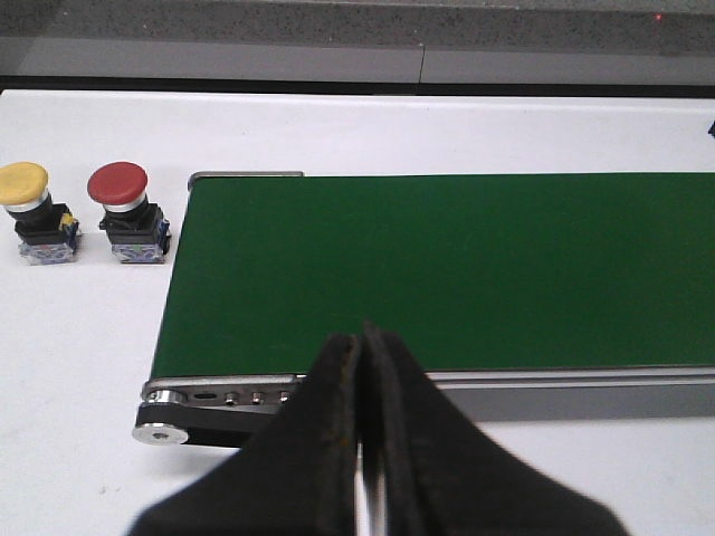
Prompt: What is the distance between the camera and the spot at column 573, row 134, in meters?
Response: 0.525 m

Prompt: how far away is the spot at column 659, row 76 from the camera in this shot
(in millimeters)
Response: 556 mm

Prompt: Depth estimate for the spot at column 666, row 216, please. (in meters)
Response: 0.368 m

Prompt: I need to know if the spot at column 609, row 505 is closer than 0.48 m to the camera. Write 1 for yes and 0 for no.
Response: 1

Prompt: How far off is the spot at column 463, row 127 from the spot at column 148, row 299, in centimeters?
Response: 32.2 cm

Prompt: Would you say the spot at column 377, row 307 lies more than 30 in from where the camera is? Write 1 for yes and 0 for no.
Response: 0

